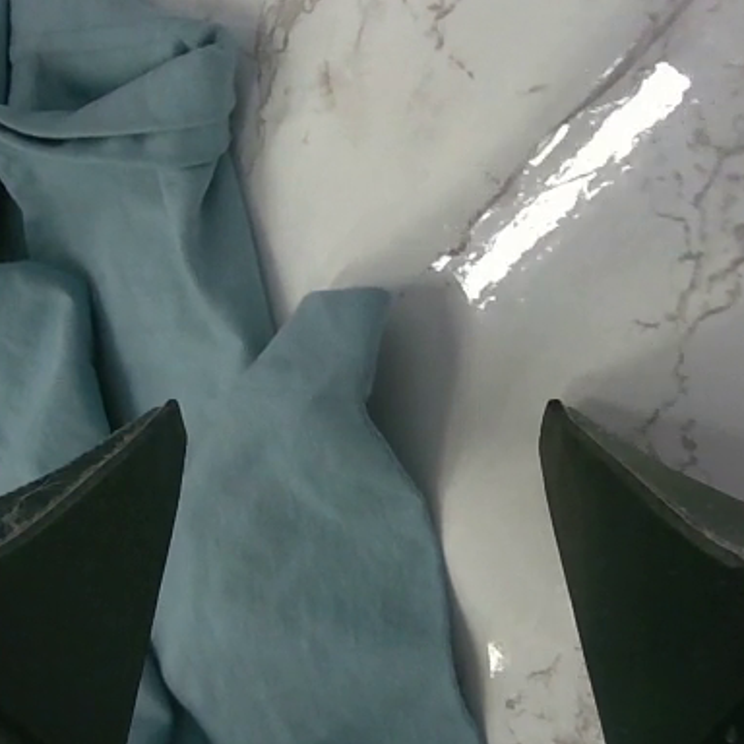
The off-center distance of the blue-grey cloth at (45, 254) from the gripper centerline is 4.3 inches to the left.
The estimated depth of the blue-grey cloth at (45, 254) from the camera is 10.2 inches.
